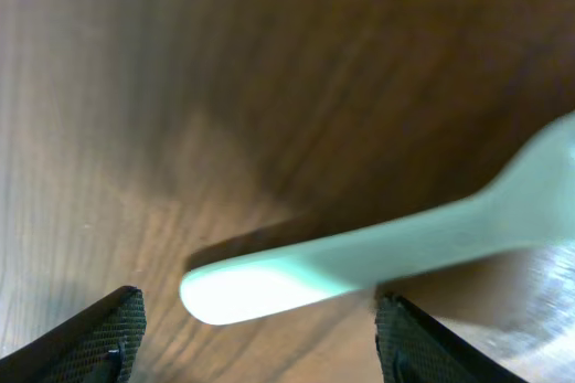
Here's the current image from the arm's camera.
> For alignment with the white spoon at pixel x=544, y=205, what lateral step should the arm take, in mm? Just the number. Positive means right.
+56
